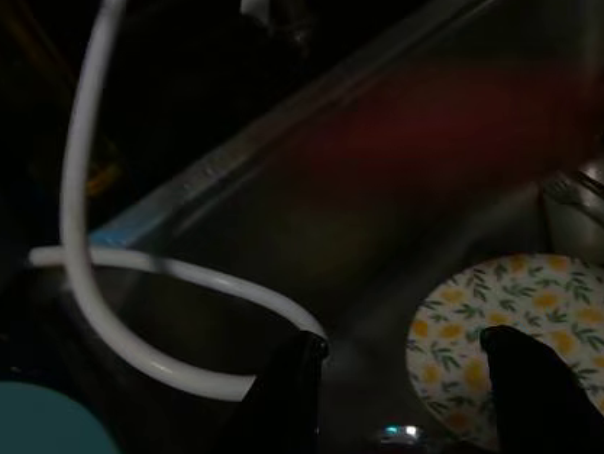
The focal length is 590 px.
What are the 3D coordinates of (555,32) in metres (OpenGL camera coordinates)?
(0.223, 0.172, -0.503)

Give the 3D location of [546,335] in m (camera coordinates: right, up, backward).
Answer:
(0.188, -0.082, -0.427)

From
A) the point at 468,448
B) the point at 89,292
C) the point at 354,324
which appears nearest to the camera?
the point at 89,292

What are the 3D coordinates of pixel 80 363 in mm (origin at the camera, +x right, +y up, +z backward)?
(-105, -65, -285)

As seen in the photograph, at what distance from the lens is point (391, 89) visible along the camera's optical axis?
0.447 m

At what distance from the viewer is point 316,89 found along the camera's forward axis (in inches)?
16.90

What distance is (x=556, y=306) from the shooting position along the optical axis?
444 mm

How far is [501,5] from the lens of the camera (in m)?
0.476

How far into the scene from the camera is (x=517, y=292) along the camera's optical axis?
18.41 inches

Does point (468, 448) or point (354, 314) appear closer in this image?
point (468, 448)

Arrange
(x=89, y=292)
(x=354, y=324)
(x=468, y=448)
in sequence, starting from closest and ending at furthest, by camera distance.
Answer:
(x=89, y=292) < (x=468, y=448) < (x=354, y=324)

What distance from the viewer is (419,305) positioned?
19.91 inches

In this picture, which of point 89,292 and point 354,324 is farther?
point 354,324

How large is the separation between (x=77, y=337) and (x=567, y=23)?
461 millimetres

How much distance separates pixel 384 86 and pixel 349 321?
19.6cm

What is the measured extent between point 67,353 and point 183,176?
0.476 feet

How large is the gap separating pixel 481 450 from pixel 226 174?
10.31 inches

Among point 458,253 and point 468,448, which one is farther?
point 458,253

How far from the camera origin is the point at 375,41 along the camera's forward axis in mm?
447

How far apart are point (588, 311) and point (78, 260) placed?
364mm

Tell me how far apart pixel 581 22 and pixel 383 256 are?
0.268 m

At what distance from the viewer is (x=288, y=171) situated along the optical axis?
418 millimetres

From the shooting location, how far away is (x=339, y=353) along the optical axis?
48.9 cm
